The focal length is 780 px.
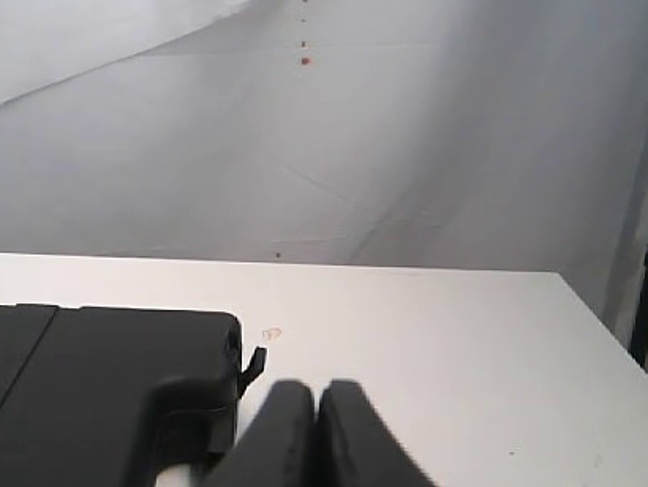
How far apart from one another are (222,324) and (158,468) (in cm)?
9.4

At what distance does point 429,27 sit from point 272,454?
888mm

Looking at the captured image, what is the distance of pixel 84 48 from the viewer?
880 millimetres

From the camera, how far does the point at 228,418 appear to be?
1.404 ft

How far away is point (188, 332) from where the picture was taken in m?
0.466

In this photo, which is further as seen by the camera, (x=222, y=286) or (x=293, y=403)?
(x=222, y=286)

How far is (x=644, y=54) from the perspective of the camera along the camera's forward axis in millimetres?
962

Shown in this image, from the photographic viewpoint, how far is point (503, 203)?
102.2 centimetres

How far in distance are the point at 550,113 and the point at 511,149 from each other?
0.063 metres

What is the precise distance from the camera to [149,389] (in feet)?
1.348

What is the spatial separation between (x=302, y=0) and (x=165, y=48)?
0.166 metres

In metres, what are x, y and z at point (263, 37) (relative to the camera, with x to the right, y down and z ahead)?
(-0.070, -0.238, 0.905)

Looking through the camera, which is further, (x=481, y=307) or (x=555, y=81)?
(x=555, y=81)

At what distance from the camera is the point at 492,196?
101.7 centimetres

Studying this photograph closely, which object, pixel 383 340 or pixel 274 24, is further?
pixel 274 24

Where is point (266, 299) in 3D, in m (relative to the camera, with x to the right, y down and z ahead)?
(-0.048, 0.046, 0.638)

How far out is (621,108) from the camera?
3.236 feet

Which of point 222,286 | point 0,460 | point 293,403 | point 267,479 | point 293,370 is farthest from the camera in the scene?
point 222,286

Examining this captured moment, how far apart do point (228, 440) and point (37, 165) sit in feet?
2.018

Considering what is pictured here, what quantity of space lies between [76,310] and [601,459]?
33.5cm

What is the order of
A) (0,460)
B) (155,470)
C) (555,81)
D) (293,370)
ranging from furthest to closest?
(555,81) → (293,370) → (155,470) → (0,460)

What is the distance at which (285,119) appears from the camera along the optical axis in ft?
3.096

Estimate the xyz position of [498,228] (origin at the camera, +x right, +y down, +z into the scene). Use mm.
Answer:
(230, -20, 1035)
